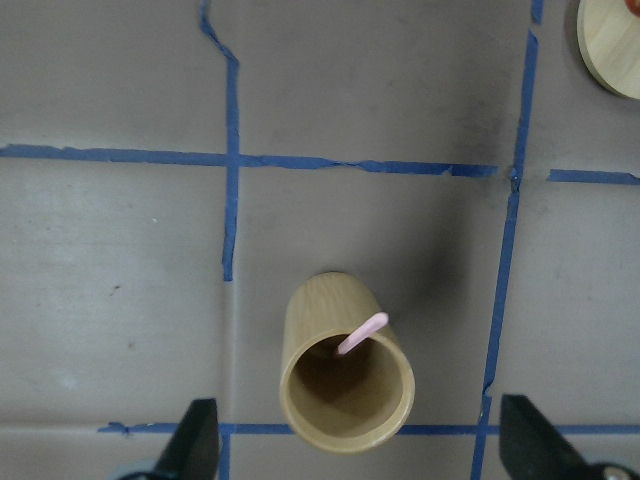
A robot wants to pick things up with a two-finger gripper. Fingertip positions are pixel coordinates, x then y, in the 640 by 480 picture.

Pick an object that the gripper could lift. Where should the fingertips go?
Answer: [[275, 380], [397, 324]]

